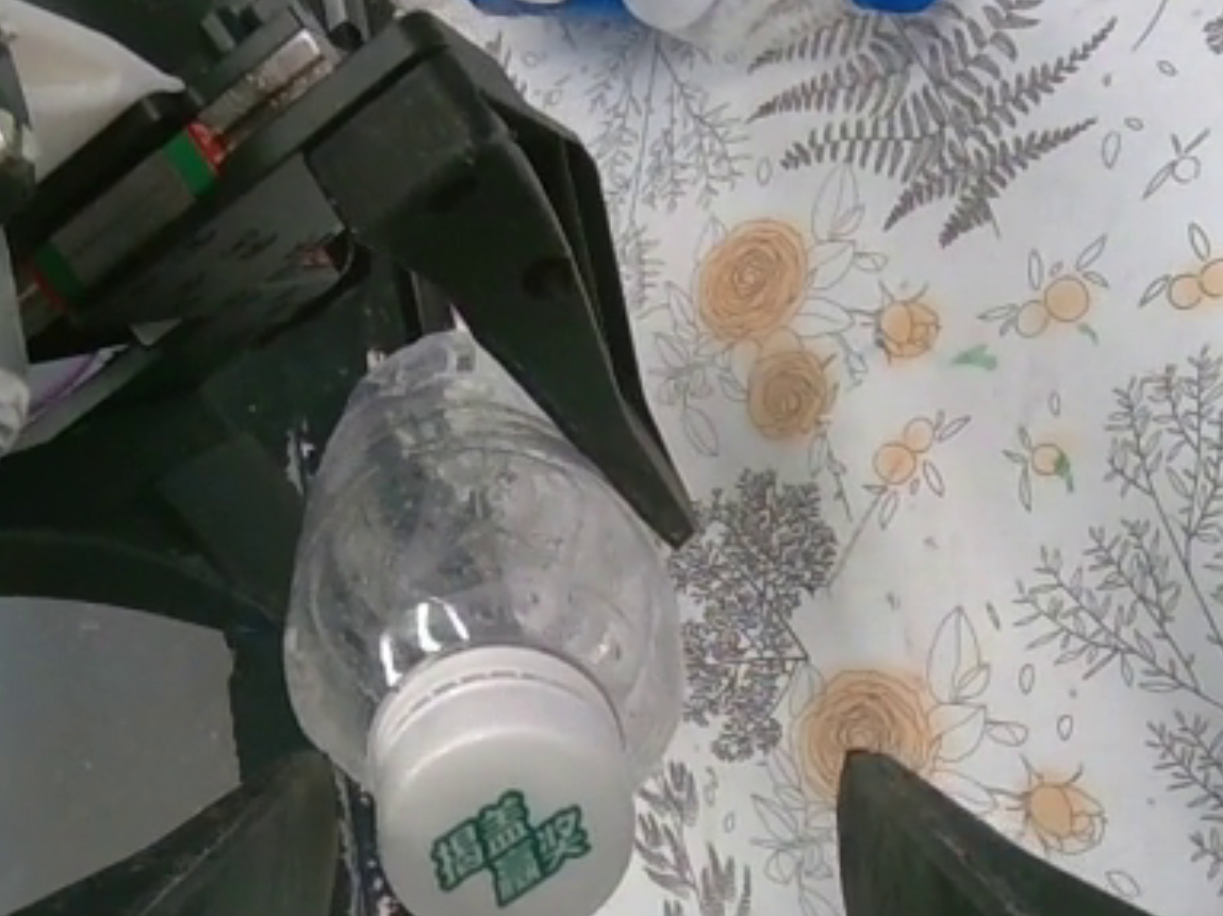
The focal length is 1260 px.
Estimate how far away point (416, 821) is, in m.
0.138
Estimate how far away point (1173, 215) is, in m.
0.315
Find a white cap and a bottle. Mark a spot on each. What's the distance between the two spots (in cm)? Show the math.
White cap: pixel (502, 780), depth ≈ 13.7 cm
Bottle: pixel (474, 531), depth ≈ 18.9 cm
Gap across the image ≈ 3.2 cm
Depth gap = 18.9 - 13.7 = 5.2 cm
Straight-line distance = sqrt(gap across the image^2 + depth gap^2) = sqrt(3.2^2 + 5.2^2) = 6.1 cm
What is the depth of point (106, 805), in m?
0.539
